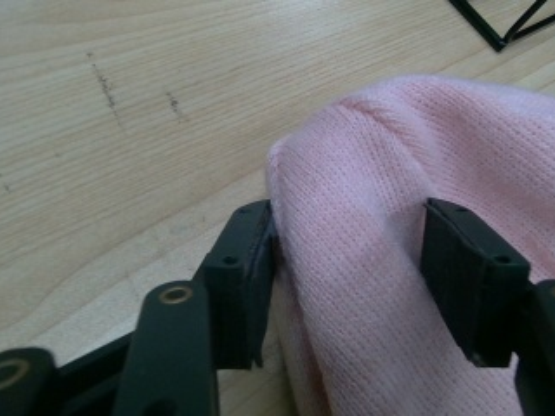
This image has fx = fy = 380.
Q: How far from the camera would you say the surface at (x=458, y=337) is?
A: It's 3 inches away.
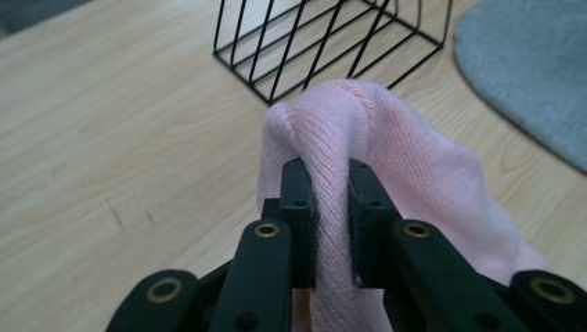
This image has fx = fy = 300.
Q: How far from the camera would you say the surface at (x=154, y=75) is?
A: It's 12 inches away.
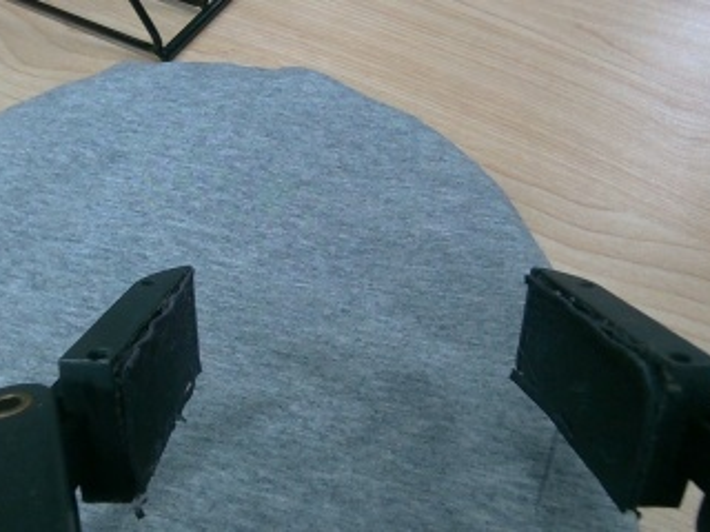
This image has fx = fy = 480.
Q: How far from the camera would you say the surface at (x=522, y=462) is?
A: It's 5 inches away.
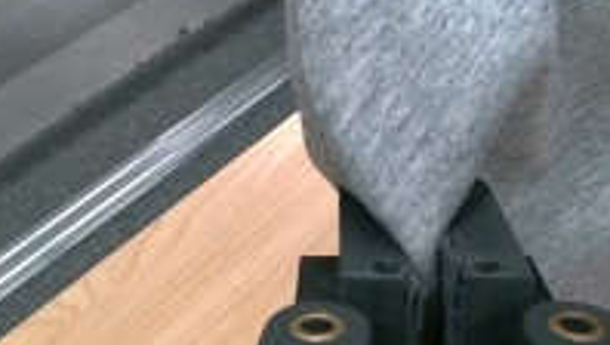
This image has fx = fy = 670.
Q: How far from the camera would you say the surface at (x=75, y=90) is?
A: It's 57 inches away.
